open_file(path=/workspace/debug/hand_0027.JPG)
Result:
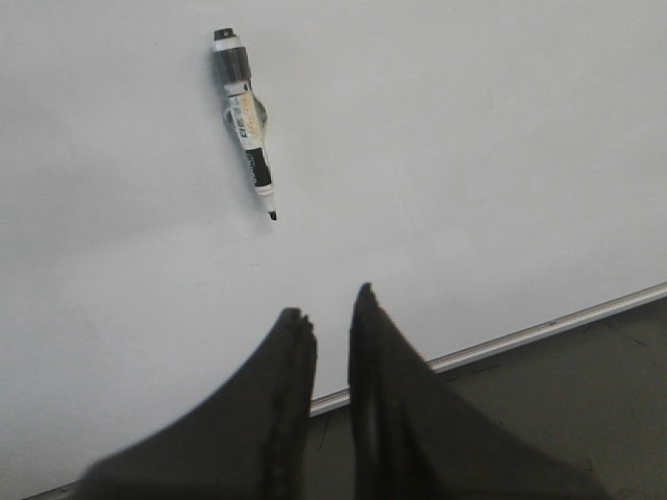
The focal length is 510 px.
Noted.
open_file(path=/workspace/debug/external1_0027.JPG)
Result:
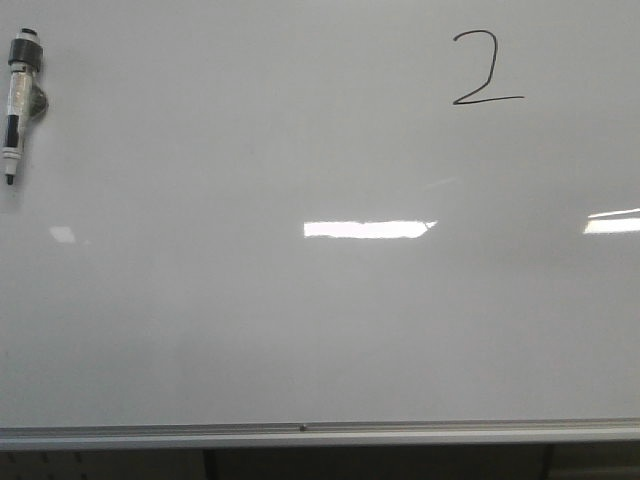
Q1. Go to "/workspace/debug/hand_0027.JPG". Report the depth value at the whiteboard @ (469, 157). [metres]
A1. 0.427

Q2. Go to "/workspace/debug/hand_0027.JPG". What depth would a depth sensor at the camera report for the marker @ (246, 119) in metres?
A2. 0.354

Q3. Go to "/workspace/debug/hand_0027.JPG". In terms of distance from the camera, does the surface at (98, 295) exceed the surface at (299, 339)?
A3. Yes

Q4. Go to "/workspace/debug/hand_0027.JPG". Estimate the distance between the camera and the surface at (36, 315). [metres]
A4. 0.399

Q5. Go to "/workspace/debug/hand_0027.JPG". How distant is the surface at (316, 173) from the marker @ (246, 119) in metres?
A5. 0.076

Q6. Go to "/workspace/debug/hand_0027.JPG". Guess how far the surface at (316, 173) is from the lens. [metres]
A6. 0.404

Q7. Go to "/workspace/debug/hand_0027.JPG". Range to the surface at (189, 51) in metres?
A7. 0.351

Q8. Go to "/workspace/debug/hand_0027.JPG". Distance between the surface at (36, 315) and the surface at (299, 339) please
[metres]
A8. 0.372

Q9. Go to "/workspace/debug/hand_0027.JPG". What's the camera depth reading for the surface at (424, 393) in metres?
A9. 0.081

